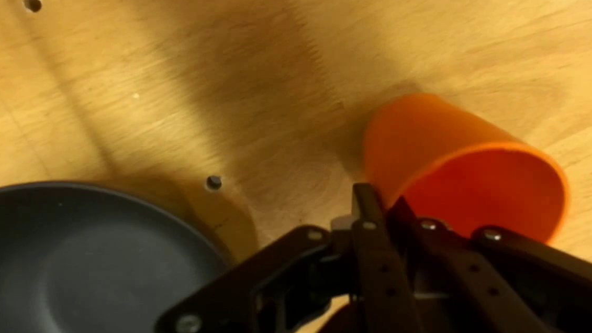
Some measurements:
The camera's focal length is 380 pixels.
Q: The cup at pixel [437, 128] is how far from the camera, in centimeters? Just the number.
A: 16.5
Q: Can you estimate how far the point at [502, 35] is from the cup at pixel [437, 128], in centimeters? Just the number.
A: 10.2
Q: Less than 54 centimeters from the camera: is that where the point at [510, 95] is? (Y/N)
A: Y
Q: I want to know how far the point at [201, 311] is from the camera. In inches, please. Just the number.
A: 3.5
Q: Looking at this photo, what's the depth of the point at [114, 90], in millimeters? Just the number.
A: 216
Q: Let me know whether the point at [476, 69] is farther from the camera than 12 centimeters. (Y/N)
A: Y
